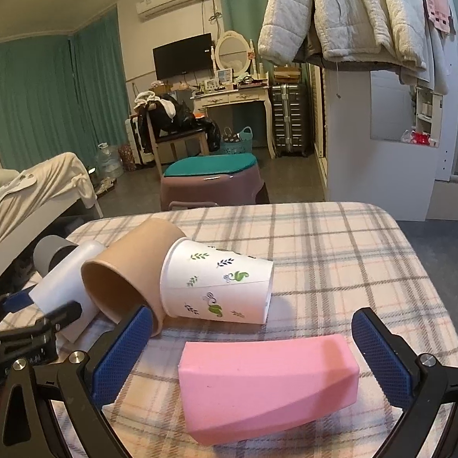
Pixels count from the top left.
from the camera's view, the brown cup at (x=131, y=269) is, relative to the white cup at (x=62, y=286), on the right.
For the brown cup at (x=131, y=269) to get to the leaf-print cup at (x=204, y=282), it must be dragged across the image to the right.
